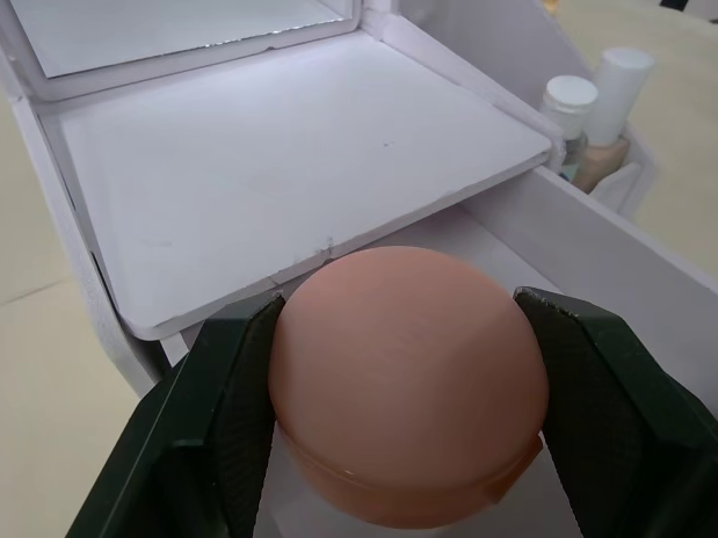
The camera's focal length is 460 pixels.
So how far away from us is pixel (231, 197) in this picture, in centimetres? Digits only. 14.4
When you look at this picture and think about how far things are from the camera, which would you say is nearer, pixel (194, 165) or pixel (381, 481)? pixel (381, 481)
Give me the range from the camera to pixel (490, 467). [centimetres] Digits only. 7.3
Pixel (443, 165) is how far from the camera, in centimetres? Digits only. 15.8
